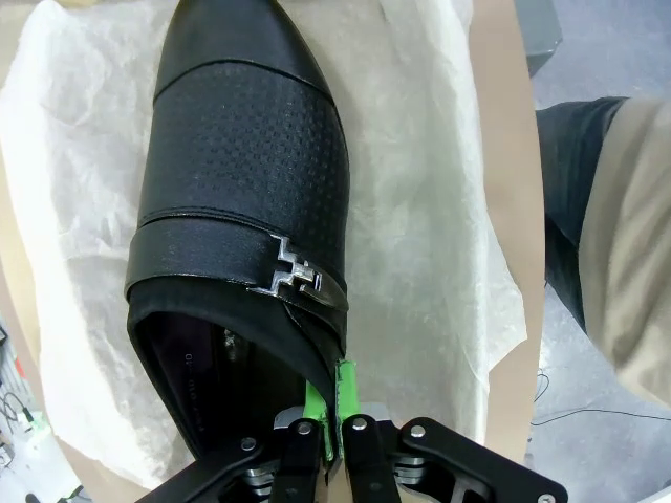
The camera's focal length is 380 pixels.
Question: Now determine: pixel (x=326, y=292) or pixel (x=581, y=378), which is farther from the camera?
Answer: Pixel (x=581, y=378).

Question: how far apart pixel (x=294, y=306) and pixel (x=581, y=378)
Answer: 1355 millimetres.

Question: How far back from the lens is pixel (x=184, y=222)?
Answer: 103 millimetres.

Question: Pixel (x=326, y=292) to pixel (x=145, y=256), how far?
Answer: 54 millimetres.

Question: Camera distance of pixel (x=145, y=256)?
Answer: 103 millimetres.

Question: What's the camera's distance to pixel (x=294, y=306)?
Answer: 103 millimetres.

